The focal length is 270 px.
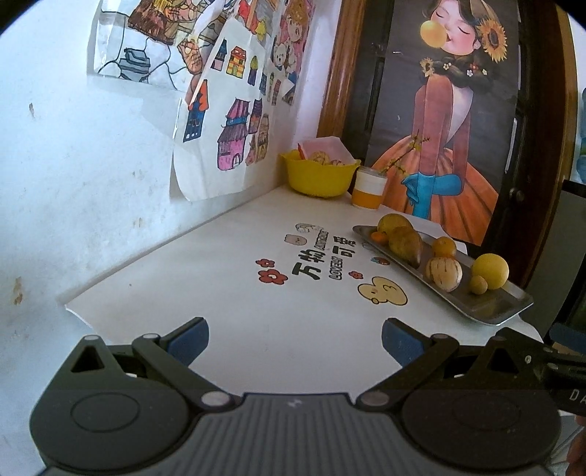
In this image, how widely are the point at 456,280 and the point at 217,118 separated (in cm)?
37.3

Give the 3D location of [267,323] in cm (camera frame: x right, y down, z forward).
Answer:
(-2.1, 5.4, 20.9)

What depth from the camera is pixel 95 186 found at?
6.77 inches

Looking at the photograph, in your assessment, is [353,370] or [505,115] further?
[505,115]

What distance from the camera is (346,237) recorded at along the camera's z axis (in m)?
0.45

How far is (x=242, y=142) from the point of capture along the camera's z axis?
1.329 feet

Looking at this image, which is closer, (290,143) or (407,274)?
(407,274)

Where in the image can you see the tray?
[487, 311]

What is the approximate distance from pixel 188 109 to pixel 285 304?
24.0 cm

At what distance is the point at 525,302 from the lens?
28.9cm

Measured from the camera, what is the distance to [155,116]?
0.710 feet

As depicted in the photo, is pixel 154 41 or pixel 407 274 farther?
pixel 407 274

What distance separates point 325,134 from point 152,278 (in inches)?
27.56

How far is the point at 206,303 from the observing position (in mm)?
214

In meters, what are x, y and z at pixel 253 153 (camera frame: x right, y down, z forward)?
(-0.073, -0.181, 0.458)

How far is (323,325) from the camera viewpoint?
8.71 inches

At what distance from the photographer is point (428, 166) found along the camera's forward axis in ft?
3.01

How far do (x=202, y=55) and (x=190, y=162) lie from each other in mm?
136
